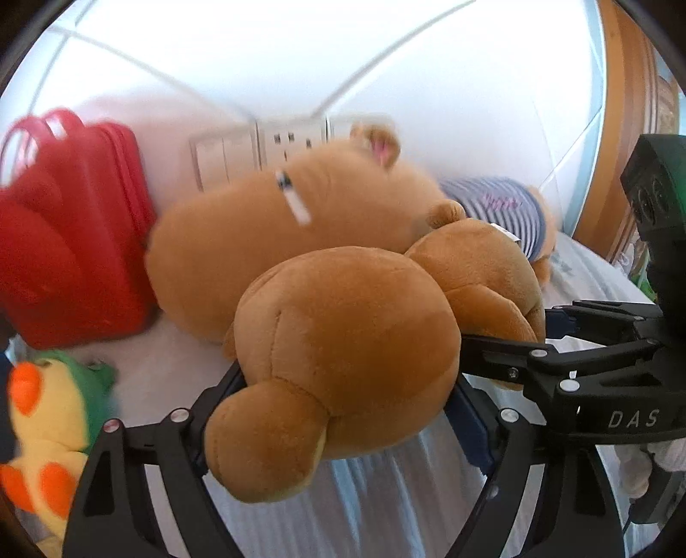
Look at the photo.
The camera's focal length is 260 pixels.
[request] closer one? the surface at (x=225, y=244) / the surface at (x=545, y=171)
[reply] the surface at (x=225, y=244)
[request] Can you see the socket plate?
[reply] yes
[request] How far off is the small brown teddy near (x=352, y=338) from whoever took this picture (cm)?
[reply] approx. 7.8 centimeters
[request] What's the camera depth reading for the surface at (x=458, y=104) (cm)?
[reply] approx. 30.3 centimeters
